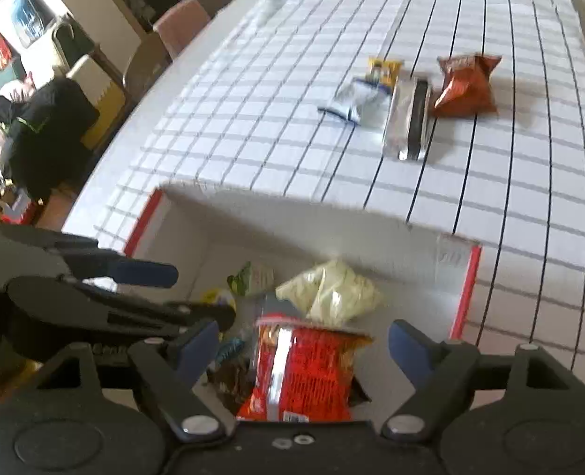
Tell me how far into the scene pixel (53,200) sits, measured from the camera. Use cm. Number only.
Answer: 179
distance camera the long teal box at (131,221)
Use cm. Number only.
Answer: not in the image
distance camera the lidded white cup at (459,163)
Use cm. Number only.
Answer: not in view
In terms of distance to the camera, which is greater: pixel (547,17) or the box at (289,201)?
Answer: pixel (547,17)
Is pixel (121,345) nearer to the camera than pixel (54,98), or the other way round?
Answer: pixel (121,345)
